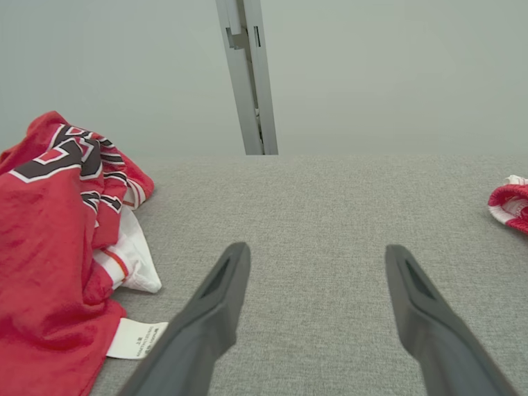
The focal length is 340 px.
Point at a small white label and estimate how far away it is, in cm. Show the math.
Location: (137, 335)
Edge pixels: (135, 358), (139, 322)
Apparent size = sqrt((139 - 135)^2 + (358 - 322)^2) = 36 px
True size: about 2.3 cm
Distance from the camera = focal length * true size / apparent size = 340 * 2.3 / 36 = 21.7 cm
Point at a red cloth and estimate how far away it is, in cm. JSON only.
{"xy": [14, 315], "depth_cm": 20.2}
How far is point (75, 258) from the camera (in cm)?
21.5
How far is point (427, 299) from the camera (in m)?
0.083
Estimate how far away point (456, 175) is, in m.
0.376
